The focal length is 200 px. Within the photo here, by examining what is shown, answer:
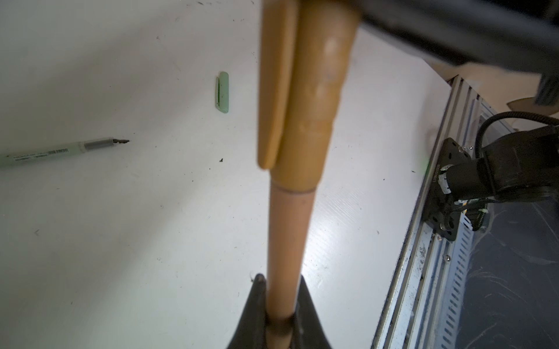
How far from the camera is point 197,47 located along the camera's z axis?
290 millimetres

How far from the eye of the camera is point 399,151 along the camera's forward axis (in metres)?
0.364

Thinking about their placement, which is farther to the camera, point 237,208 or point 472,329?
point 472,329

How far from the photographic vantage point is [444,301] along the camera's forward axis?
306 mm

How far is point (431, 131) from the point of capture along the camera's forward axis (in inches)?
16.00

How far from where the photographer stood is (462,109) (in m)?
0.465

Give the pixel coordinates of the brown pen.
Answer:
(287,241)

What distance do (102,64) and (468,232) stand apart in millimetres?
629

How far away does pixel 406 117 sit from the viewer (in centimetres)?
39.3

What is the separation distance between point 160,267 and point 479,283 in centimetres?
49.8

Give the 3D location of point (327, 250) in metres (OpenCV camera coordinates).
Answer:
(0.066, 0.099, 0.273)

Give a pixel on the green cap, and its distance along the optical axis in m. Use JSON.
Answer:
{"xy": [223, 92], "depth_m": 0.277}

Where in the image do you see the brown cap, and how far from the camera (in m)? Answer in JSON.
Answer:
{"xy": [309, 105], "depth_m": 0.043}

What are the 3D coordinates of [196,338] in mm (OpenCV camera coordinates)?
(-87, 161, 204)

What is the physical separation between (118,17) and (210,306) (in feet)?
1.220

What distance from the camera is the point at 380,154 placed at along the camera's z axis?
0.346 meters

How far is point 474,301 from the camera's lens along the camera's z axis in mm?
324

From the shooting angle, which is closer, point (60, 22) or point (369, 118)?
point (60, 22)

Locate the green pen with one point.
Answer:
[45,152]

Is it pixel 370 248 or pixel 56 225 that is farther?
pixel 370 248

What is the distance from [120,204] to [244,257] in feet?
0.490
